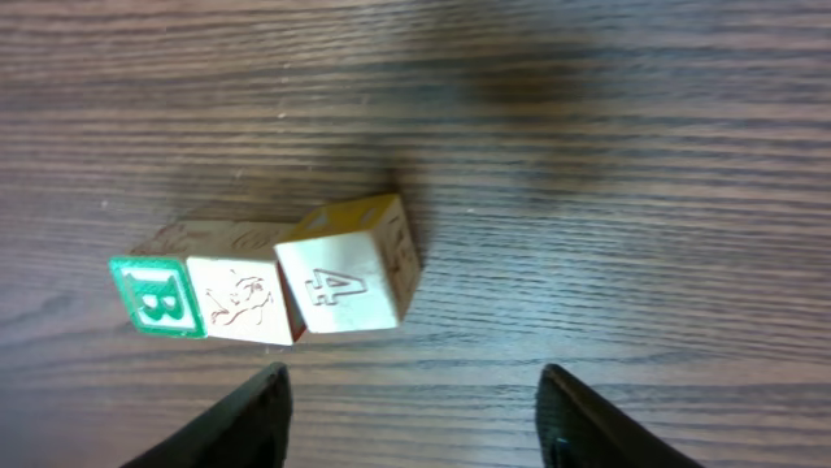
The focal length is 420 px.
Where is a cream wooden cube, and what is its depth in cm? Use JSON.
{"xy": [347, 251], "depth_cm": 11.2}
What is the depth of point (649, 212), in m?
0.12
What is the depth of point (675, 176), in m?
0.11
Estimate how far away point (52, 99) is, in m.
0.15
